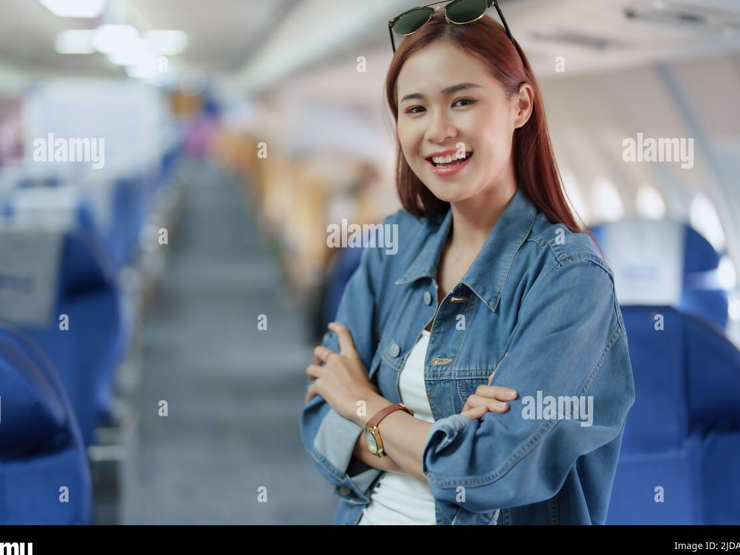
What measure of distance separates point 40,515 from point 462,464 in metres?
0.93

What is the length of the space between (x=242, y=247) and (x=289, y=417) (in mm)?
7961

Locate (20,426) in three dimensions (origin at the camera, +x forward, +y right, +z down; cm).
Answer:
(174, -71, 30)

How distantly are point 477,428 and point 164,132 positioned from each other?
2010 cm

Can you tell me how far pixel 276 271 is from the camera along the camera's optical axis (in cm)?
1122

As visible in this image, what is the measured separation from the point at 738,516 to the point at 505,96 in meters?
1.24

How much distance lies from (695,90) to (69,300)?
2.65 metres

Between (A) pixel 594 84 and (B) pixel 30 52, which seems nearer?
(A) pixel 594 84

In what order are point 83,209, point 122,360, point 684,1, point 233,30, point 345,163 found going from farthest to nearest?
point 345,163 > point 233,30 > point 83,209 > point 122,360 > point 684,1

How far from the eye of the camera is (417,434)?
150cm

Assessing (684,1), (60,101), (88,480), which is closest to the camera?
(88,480)

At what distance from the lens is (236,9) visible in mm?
5381

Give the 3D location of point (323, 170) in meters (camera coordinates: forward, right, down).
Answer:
(8.51, -0.46, -1.05)

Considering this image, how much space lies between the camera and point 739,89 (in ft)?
11.1

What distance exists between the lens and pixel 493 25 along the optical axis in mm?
1507

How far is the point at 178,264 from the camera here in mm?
11547

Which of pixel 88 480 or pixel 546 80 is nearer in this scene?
pixel 88 480

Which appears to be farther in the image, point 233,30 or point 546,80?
point 233,30

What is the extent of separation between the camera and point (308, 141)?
1082cm

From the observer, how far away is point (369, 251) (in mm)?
1806

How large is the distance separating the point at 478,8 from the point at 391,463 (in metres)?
0.83

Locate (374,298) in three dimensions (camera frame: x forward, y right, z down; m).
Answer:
(1.77, 0.01, 0.04)

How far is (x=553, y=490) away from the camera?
57.2 inches
